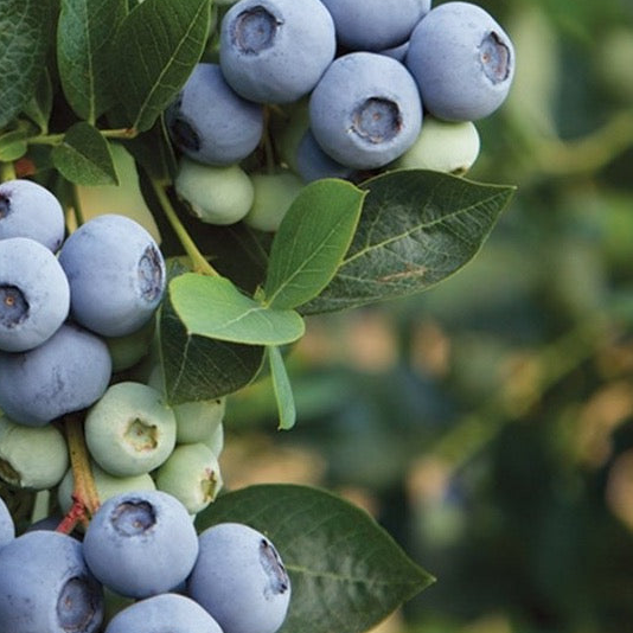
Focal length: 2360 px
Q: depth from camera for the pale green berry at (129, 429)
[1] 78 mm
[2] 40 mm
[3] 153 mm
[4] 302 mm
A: [4] 302 mm
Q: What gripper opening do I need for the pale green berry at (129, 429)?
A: 12 mm
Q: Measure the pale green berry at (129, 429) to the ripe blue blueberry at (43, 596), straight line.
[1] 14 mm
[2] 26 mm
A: [2] 26 mm
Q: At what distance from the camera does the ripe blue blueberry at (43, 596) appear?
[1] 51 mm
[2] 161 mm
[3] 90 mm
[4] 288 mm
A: [4] 288 mm
